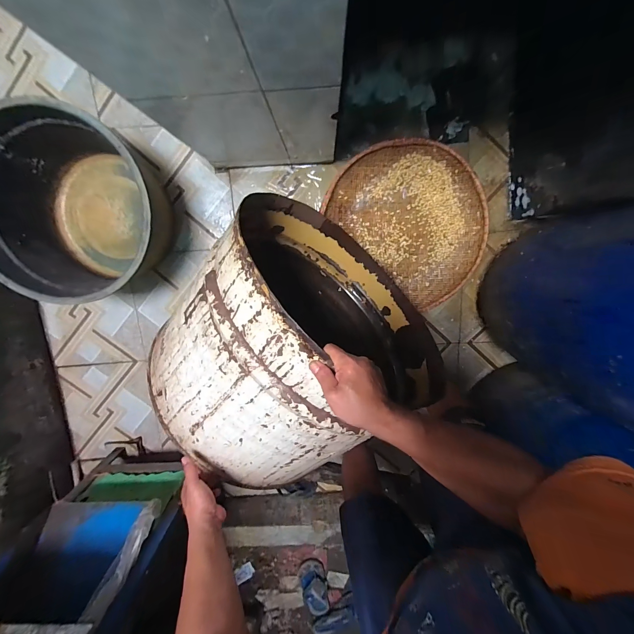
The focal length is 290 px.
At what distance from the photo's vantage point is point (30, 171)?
33.92 inches

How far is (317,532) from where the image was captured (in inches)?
44.45

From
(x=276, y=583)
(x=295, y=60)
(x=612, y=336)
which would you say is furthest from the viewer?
(x=276, y=583)

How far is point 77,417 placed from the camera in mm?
1155

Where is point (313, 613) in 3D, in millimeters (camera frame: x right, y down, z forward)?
(-13, 1229, 1218)

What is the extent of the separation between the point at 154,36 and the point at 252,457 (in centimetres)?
66.8

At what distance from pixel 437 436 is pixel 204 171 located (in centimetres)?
105.4

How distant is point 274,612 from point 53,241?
1.66 meters

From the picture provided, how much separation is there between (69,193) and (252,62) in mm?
901

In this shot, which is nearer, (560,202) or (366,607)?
(366,607)

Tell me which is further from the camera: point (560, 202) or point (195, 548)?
point (560, 202)

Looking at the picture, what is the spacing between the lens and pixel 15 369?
1013mm

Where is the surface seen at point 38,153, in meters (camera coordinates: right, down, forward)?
(-0.825, -0.486, 0.871)

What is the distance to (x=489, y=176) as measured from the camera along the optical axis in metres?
1.00

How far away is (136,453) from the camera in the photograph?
3.911 feet

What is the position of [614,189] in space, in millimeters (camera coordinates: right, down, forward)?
(684, -292, 676)

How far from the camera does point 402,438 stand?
36.1cm

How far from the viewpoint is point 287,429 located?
509 mm

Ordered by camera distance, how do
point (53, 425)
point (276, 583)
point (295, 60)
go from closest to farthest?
1. point (295, 60)
2. point (53, 425)
3. point (276, 583)

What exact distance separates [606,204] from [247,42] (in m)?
0.76

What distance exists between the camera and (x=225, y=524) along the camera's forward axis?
109.9 cm

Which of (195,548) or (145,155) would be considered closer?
(195,548)

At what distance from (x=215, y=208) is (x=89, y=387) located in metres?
0.86
